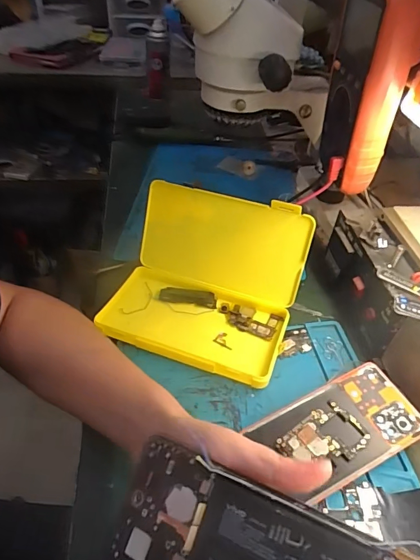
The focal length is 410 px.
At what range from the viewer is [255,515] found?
8.46 inches

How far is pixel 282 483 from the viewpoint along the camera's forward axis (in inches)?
8.89

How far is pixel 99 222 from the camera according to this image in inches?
60.87

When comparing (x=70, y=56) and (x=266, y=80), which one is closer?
(x=266, y=80)

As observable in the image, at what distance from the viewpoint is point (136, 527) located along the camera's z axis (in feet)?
0.793

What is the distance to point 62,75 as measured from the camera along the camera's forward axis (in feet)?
3.097

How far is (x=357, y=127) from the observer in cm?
37.0

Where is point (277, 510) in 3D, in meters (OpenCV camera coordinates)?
(0.036, 0.120, 0.212)

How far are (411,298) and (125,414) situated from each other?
0.275 m

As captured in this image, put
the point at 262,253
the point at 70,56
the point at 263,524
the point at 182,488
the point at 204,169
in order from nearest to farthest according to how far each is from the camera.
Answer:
the point at 263,524 → the point at 182,488 → the point at 262,253 → the point at 204,169 → the point at 70,56

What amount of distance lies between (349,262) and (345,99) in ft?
0.559

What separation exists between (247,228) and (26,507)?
454 mm

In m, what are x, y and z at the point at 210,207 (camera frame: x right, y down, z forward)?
(0.001, -0.083, 0.463)

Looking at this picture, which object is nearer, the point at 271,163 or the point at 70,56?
the point at 271,163

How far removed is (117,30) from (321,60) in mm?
600

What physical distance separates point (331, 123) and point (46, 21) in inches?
43.76

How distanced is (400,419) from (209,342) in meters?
0.192

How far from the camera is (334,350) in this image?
43.9 cm

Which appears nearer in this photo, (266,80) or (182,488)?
(182,488)

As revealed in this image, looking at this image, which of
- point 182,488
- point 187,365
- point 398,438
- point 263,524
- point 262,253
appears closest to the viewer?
point 263,524

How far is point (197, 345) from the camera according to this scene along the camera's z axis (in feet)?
1.405

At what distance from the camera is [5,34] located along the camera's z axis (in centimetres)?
101.7

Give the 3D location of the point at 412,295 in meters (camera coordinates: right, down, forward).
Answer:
(0.191, 0.015, 0.382)
